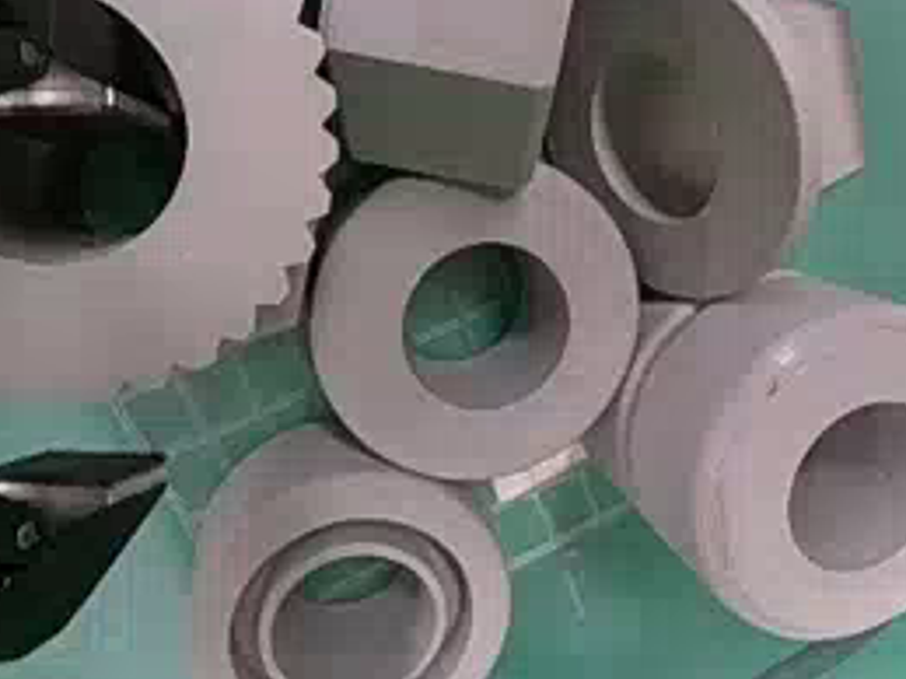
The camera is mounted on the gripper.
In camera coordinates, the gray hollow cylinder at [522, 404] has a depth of 225 mm.
